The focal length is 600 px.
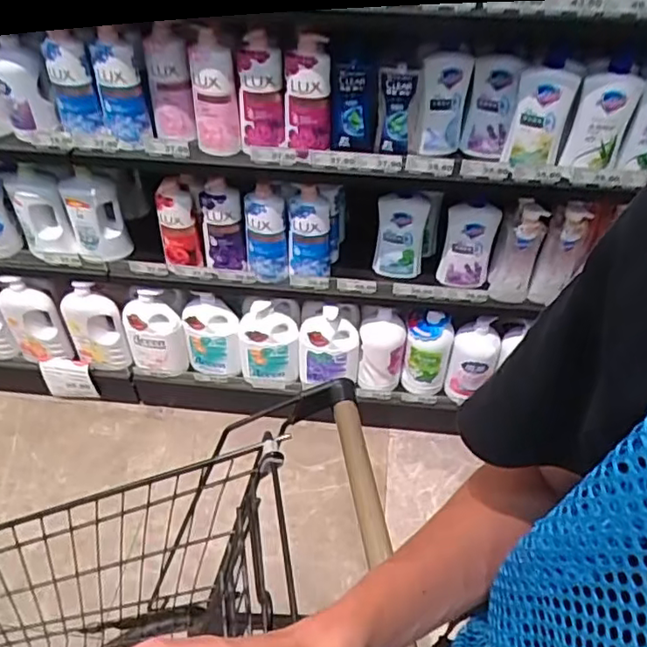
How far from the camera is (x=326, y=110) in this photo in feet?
3.817

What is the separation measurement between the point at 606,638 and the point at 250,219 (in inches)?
45.92

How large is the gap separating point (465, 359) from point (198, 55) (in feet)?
3.137

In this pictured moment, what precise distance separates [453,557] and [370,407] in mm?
1293

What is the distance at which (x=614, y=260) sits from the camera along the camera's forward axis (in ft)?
0.762

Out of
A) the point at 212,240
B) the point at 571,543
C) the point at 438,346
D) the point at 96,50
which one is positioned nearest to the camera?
the point at 571,543

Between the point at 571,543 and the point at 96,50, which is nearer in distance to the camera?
the point at 571,543

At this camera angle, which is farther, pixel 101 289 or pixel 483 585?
pixel 101 289

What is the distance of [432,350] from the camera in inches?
60.08

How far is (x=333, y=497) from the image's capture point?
1564mm

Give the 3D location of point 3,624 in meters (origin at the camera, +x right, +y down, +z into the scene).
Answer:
(-0.453, 0.427, 0.854)

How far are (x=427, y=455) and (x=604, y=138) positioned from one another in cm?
92.1

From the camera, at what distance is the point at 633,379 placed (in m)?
0.230

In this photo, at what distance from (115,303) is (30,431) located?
491 millimetres

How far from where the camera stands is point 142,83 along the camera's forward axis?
3.603 feet

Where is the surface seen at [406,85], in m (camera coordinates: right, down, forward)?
(0.159, -0.454, 1.149)

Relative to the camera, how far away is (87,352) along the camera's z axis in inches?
64.36

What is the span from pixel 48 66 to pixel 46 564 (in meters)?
0.856

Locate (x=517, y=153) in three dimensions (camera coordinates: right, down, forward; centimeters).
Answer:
(37.9, -33.2, 117.7)

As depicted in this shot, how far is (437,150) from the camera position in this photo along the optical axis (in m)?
1.264

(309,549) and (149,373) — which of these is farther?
(149,373)

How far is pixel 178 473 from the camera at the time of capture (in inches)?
27.93

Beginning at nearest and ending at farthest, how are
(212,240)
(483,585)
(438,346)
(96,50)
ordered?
(483,585)
(96,50)
(212,240)
(438,346)
